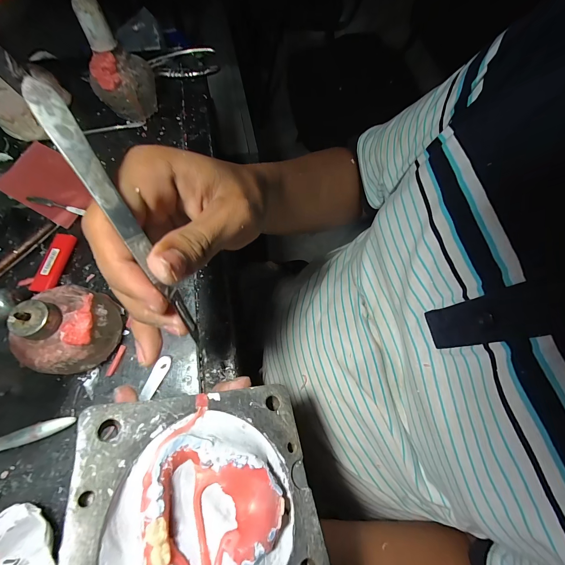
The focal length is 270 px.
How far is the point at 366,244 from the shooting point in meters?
0.288

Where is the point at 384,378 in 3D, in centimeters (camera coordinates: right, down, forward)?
(9.5, 8.9, 25.4)

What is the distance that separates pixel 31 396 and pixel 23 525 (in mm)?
97

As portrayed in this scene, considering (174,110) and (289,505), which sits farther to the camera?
(174,110)

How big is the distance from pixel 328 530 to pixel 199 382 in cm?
16.9

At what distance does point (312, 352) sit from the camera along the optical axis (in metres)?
0.292

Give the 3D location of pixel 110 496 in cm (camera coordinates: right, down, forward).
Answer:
(-8.5, 10.6, 13.6)

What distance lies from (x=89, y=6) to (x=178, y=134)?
5.24 inches

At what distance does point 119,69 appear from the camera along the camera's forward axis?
321 millimetres

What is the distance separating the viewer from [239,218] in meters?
0.156

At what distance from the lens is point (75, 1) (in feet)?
0.879

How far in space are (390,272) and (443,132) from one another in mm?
132

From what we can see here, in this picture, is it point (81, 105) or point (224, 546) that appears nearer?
point (224, 546)

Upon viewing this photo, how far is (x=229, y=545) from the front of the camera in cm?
14.3

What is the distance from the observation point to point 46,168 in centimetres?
32.9

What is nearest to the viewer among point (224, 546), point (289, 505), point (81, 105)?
point (224, 546)

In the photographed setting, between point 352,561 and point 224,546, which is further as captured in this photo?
point 352,561

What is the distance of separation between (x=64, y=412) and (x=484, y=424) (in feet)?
1.109

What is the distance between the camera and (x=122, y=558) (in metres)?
0.129

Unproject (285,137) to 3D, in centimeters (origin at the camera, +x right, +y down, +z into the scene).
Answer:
(1.7, -73.5, 138.3)

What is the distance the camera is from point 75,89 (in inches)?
14.99

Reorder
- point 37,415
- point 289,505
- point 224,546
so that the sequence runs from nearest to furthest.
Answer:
point 224,546
point 289,505
point 37,415

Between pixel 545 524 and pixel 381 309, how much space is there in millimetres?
168
